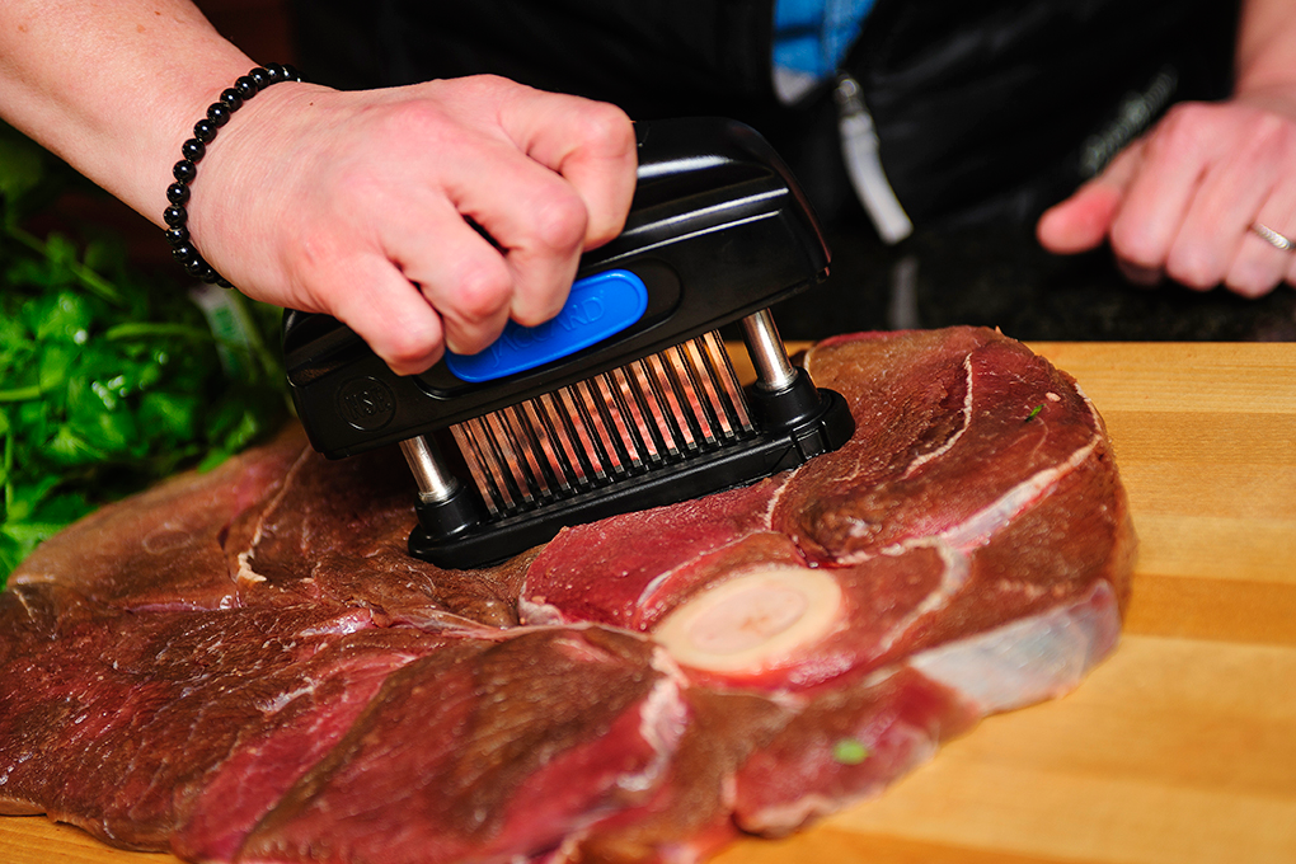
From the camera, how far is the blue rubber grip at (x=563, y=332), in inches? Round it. 13 in
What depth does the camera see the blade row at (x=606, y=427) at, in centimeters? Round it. 36 cm
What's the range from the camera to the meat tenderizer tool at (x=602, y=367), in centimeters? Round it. 35 cm
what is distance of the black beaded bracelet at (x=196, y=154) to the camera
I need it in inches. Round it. 14 in
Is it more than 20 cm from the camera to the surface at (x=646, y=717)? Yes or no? yes
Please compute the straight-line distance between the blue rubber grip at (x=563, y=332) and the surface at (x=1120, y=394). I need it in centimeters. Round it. 18 cm
